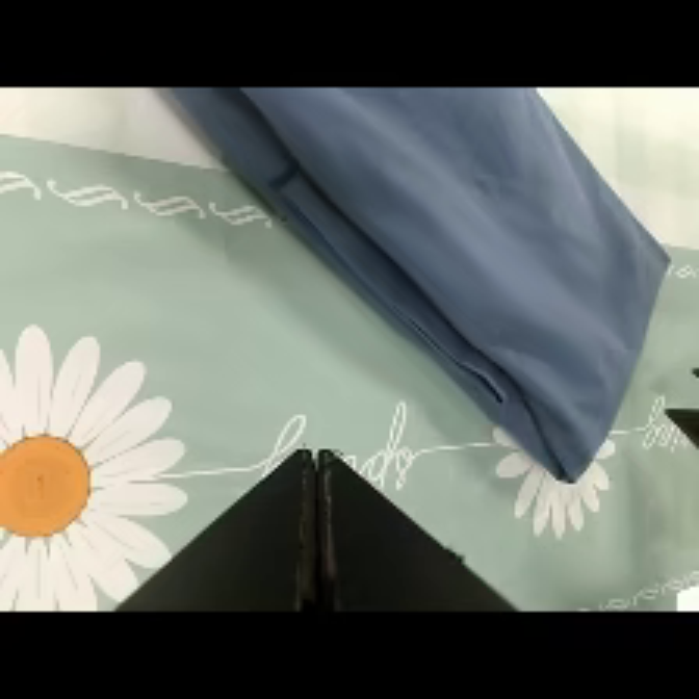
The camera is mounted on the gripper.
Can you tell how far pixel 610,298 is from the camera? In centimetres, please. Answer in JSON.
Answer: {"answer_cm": 50.1}
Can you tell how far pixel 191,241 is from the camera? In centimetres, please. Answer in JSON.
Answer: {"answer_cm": 32.6}
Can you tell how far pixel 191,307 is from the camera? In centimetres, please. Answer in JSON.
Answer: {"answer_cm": 32.4}
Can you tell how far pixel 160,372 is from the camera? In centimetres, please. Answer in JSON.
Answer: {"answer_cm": 31.3}
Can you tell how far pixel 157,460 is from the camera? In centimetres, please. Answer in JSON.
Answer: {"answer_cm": 31.0}
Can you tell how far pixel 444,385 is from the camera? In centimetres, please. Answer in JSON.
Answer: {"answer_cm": 41.1}
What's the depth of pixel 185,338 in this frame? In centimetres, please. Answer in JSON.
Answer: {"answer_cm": 32.1}
